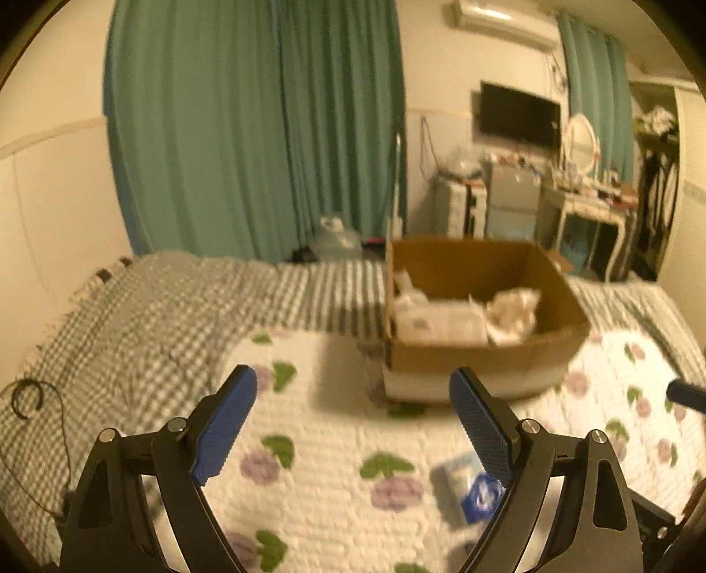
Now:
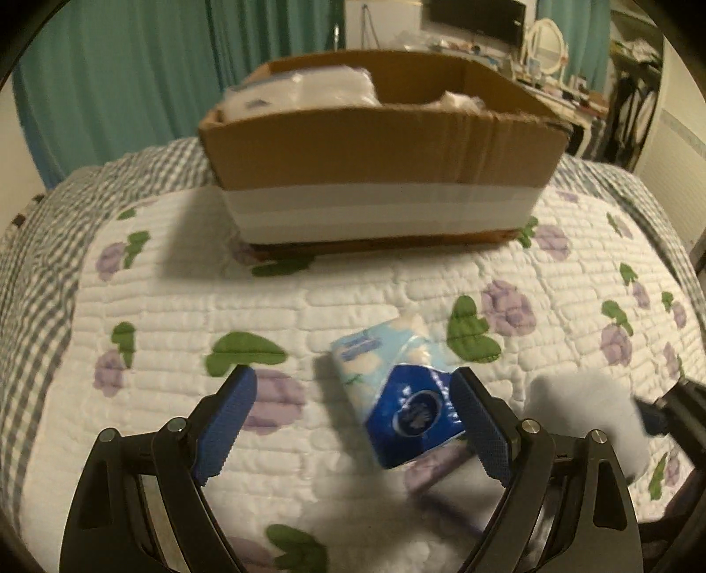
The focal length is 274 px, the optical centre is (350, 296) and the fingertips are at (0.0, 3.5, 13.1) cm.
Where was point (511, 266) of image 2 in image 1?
[546, 408]
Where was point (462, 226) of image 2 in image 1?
[520, 389]
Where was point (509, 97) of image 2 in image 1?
[555, 288]
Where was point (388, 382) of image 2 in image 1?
[475, 482]
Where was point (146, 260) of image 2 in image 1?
[297, 390]
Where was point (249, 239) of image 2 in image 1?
[394, 397]
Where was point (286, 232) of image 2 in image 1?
[418, 395]
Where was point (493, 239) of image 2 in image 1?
[536, 391]
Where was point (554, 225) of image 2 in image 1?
[580, 370]
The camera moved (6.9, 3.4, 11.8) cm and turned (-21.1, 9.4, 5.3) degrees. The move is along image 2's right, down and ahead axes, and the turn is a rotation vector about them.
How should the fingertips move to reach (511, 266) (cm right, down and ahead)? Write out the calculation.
Match in image 1: (546, 408)
Lens distortion: too large to triangulate
Depth ≈ 18.4 cm
Right of the camera ≈ 12.5 cm
Down from the camera ≈ -2.3 cm
Offset = (right, down, depth) - fingertips = (12.5, -2.3, 18.4) - (0.0, 3.5, 13.1) = (12.5, -5.8, 5.3) cm
Between the fingers? no
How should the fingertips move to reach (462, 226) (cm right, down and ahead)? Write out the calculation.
Match in image 1: (520, 389)
Lens distortion: too large to triangulate
Depth ≈ 16.5 cm
Right of the camera ≈ 7.4 cm
Down from the camera ≈ -4.6 cm
Offset = (right, down, depth) - fingertips = (7.4, -4.6, 16.5) - (0.0, 3.5, 13.1) = (7.4, -8.1, 3.4) cm
Between the fingers? no
